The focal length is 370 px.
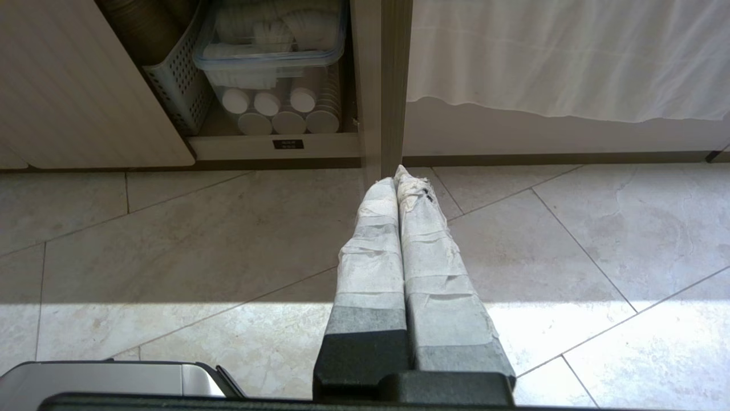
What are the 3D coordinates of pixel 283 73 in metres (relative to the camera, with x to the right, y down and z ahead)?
(-0.161, -0.265, 0.723)

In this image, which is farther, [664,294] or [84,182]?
[84,182]

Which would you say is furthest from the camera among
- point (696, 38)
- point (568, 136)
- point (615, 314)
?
point (568, 136)

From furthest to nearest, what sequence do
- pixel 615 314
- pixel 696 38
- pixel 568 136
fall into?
pixel 568 136, pixel 615 314, pixel 696 38

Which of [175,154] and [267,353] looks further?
[175,154]

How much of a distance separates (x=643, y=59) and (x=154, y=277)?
3.452 feet

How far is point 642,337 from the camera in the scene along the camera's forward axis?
682mm

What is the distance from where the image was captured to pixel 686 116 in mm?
754

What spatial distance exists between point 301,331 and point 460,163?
0.55 metres

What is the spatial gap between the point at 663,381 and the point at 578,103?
1.755 feet

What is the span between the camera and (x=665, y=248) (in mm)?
782

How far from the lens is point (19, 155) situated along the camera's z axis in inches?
34.17

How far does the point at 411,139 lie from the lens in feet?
2.81

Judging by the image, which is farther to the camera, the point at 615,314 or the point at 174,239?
the point at 174,239

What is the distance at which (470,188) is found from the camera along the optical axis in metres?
0.90

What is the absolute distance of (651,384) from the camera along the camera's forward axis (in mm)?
637

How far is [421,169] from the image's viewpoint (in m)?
0.93

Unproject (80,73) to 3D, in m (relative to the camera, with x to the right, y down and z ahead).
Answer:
(-0.532, -0.251, 0.677)

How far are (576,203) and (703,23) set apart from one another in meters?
0.40

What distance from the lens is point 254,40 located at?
30.49 inches

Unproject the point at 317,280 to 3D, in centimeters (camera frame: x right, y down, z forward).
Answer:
(-10.1, 15.3, 77.5)

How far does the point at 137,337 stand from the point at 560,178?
1010 millimetres

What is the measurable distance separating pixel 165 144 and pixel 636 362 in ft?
3.48
